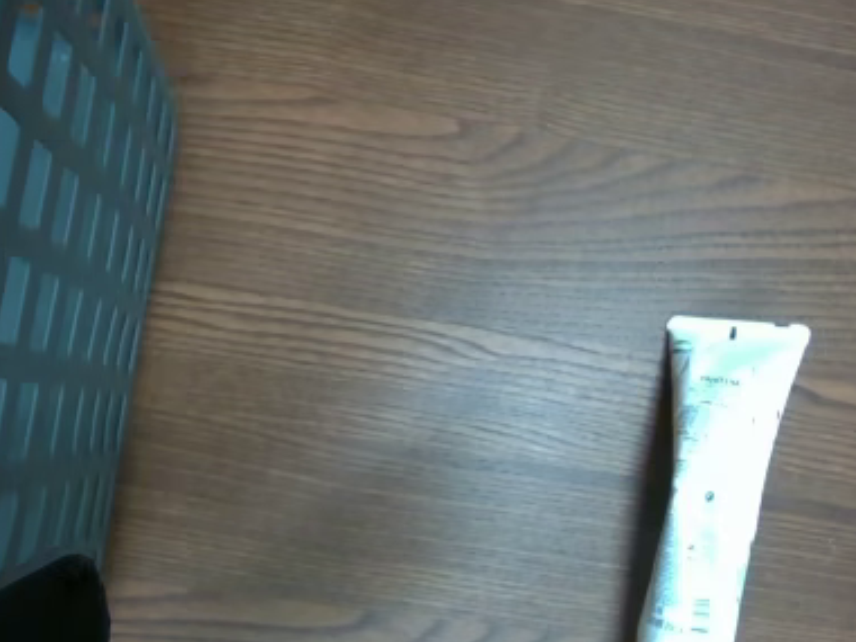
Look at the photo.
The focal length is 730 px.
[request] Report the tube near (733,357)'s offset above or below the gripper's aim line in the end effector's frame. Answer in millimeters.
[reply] down by 112 millimeters
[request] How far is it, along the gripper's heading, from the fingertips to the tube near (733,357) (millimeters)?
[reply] 285 millimeters
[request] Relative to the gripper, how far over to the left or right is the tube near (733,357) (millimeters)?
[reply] right by 139 millimeters
